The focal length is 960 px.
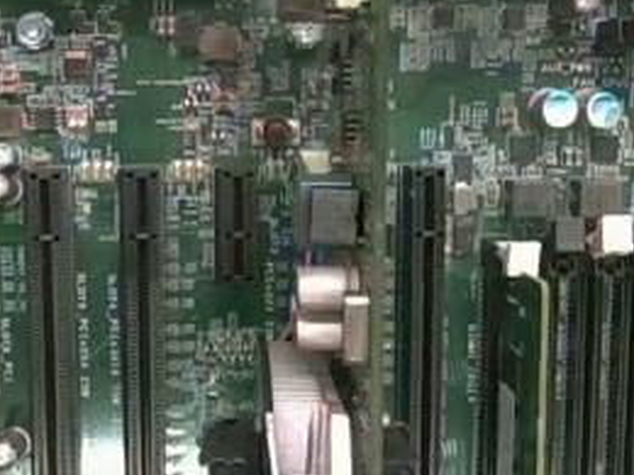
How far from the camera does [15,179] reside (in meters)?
0.206

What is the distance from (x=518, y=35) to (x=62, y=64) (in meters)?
0.101

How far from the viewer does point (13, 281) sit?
20.9cm

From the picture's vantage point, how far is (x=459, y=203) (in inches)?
8.60

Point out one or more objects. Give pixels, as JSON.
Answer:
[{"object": "gpu", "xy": [313, 310]}]

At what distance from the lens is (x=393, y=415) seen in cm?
22.2

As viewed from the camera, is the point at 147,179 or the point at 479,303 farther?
the point at 479,303

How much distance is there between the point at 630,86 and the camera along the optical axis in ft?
0.722

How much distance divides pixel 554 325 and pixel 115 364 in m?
0.099

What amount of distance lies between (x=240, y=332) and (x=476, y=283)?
0.055 m

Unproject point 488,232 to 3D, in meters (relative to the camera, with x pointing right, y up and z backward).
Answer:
(0.039, 0.001, -0.221)

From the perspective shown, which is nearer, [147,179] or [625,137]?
[147,179]

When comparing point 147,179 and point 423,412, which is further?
point 423,412

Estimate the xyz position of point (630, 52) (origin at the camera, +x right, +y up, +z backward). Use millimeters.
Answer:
(70, 42, -218)

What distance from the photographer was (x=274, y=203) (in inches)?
8.44

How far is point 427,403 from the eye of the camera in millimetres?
221

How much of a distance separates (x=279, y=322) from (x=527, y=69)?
80 millimetres

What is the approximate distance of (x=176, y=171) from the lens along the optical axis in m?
0.211
